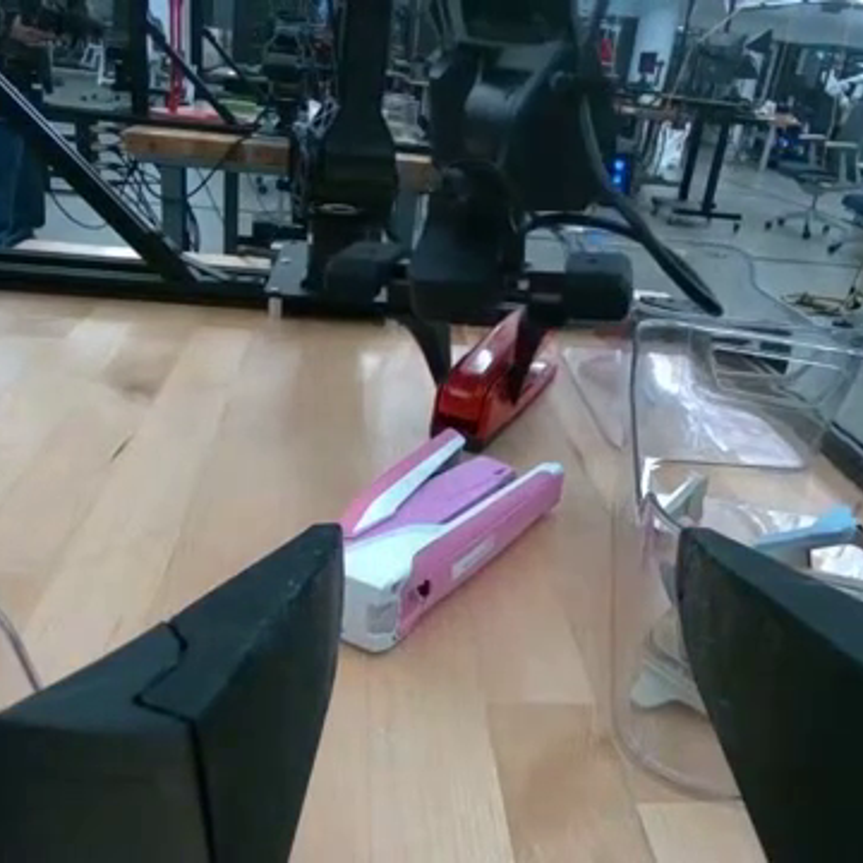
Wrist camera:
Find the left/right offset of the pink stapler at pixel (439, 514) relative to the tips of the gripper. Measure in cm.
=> 1.3 cm to the left
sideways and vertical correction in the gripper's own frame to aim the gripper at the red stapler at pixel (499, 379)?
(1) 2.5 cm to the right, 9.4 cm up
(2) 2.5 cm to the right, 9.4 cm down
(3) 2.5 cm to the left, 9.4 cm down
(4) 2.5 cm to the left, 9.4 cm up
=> (2)
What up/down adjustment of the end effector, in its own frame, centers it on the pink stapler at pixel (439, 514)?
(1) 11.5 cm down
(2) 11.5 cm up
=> (1)
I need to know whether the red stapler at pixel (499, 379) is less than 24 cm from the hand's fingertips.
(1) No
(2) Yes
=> (1)
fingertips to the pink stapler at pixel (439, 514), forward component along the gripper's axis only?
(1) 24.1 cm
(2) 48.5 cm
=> (1)
